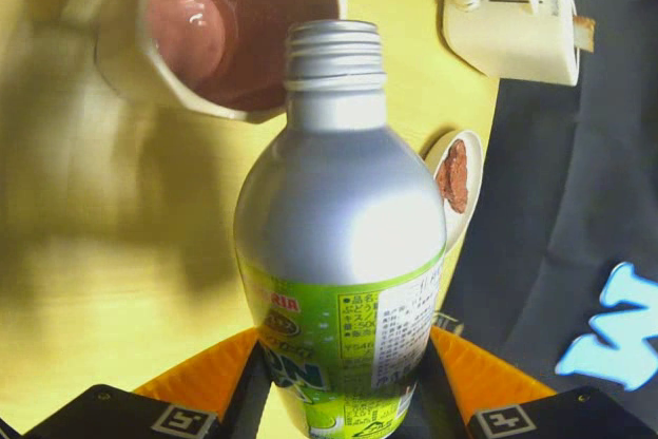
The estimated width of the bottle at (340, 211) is 56 millimetres.
